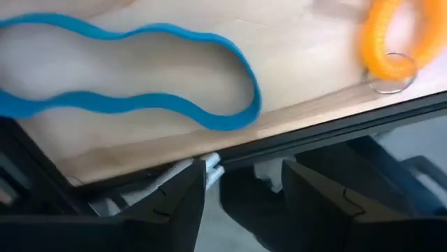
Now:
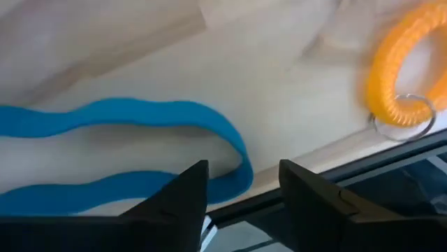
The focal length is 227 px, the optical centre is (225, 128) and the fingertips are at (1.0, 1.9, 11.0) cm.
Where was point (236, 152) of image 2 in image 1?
[250, 89]
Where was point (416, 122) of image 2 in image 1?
[402, 78]
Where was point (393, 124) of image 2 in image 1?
[383, 78]
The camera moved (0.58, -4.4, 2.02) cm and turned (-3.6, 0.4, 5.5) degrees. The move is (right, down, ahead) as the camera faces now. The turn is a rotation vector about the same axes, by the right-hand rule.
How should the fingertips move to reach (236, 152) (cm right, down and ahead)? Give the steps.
Match in image 1: (250, 89)
Lens distortion: small
Corrected for the turn = (250, 89) rotated by (3.6, -0.4, -5.5) degrees = (244, 72)
Parallax in y = 72 − 152 = -80 px
Pixels from centre = 72 − 128 = -56 px
Depth = (focal length × move down − pixels from centre × move ahead) ÷ parallax = (227 × (-4.4) − (-56) × 2.02) ÷ (-80) = (-998.8 − (-113.12)) ÷ (-80) = -885.68 ÷ (-80) = 11.1 cm
Right of the camera = (x − centre x) × depth ÷ focal length = (236 − 225) × 11.1 ÷ 227 = 0.5 cm
Down from the camera = (y − centre y) × depth ÷ focal length = (152 − 128) × 11.1 ÷ 227 = 1.2 cm
From the fingertips = (right, down, depth) − fingertips = (0.5, 1.2, 11.1) − (1.0, 1.9, 11.0) = (-0.5, -0.7, 0.1) cm
Between the fingers? yes
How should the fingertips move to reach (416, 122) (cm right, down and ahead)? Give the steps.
Match in image 1: (402, 78)
Lens distortion: small
Corrected for the turn = (402, 78) rotated by (3.6, -0.4, -5.5) degrees = (396, 46)
Parallax in y = 46 − 122 = -76 px
Pixels from centre = 46 − 128 = -82 px
Depth = (focal length × move down − pixels from centre × move ahead) ÷ parallax = (227 × (-4.4) − (-82) × 2.02) ÷ (-76) = (-998.8 − (-165.64)) ÷ (-76) = -833.16 ÷ (-76) = 11.0 cm
Right of the camera = (x − centre x) × depth ÷ focal length = (416 − 225) × 11.0 ÷ 227 = 9.3 cm
Down from the camera = (y − centre y) × depth ÷ focal length = (122 − 128) × 11.0 ÷ 227 = -0.3 cm
From the fingertips = (right, down, depth) − fingertips = (9.3, -0.3, 11.0) − (1.0, 1.9, 11.0) = (8.3, -2.2, 0.0) cm
Between the fingers? no
